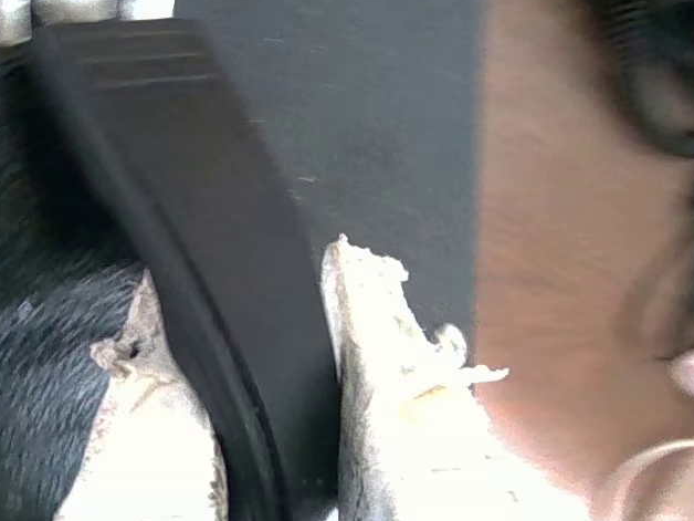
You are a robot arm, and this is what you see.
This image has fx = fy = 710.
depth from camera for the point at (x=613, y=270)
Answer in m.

0.707 m.

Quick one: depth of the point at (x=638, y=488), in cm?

76.9 cm.

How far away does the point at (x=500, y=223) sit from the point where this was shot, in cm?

63.6 cm.

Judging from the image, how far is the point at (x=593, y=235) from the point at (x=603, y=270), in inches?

1.4 in.

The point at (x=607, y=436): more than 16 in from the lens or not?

Yes.

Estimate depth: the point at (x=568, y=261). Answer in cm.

67.9 cm.

